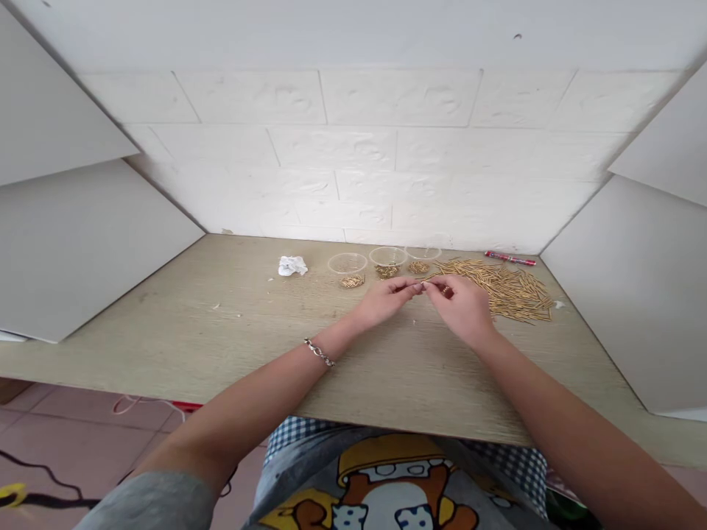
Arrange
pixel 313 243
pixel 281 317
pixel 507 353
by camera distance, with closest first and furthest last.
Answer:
pixel 507 353, pixel 281 317, pixel 313 243

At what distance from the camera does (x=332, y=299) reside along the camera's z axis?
410 mm

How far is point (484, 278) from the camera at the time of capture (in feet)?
1.381

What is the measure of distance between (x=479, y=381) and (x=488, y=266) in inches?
11.43

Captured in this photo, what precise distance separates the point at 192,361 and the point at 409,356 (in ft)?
0.970

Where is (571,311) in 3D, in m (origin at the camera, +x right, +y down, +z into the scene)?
(0.360, 0.102, 0.347)

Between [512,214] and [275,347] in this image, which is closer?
[275,347]

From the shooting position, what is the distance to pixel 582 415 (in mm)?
189

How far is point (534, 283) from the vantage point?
1.331 ft

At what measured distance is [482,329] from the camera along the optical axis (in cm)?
24.8

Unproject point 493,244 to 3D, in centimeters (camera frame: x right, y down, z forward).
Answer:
(30.4, -5.7, 47.8)

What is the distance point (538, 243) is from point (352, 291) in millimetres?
415

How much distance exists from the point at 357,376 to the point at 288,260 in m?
0.295

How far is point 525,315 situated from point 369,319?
0.859ft

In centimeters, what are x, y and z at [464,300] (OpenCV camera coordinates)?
(13.1, 5.6, 26.1)

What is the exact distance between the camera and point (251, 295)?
43.7cm

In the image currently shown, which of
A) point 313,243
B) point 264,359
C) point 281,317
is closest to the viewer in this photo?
point 264,359

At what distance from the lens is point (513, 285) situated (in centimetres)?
40.0

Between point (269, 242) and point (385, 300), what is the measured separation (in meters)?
0.392

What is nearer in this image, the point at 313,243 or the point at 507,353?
the point at 507,353

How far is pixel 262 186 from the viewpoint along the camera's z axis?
18.73 inches

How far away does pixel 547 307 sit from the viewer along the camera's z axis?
0.357 meters
